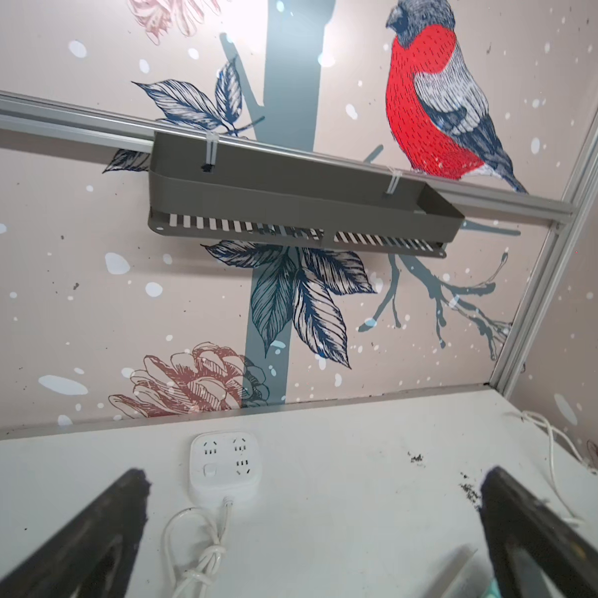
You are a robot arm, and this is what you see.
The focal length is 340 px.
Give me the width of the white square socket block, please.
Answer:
9.8 cm, roughly.
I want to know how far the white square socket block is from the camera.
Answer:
The camera is 48.7 cm from the white square socket block.
